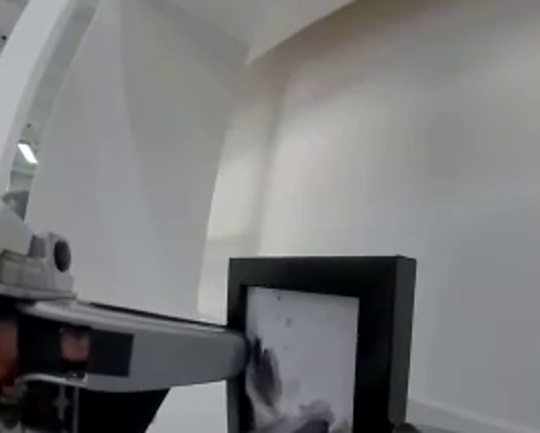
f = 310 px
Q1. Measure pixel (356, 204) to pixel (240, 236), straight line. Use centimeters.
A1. Best guess: 26.9 centimeters.

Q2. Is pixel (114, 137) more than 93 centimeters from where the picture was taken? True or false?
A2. False

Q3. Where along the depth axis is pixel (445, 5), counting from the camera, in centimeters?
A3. Roughly 29.8 centimeters from the viewpoint.

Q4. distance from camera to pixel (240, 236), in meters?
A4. About 0.558 meters.

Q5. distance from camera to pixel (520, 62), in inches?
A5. Roughly 8.2 inches.

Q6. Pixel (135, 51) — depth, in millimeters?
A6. Approximately 404 millimeters.

